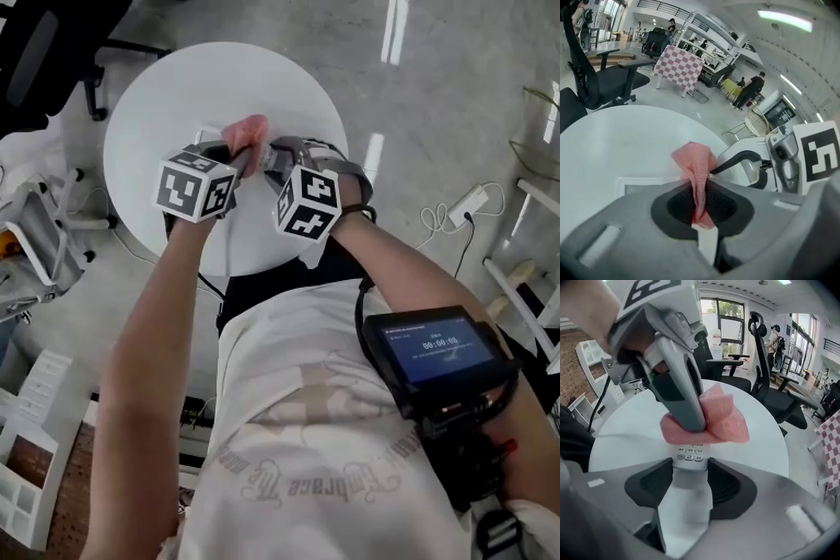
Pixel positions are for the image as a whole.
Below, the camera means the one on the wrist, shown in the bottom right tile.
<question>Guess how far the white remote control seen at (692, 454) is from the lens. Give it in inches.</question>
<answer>3 inches.</answer>
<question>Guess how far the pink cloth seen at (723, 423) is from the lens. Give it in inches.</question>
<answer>4 inches.</answer>
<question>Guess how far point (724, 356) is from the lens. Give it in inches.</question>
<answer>90 inches.</answer>
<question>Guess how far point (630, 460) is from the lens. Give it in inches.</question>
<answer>5 inches.</answer>
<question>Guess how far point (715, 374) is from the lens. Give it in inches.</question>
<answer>20 inches.</answer>
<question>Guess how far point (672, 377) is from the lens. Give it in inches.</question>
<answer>3 inches.</answer>
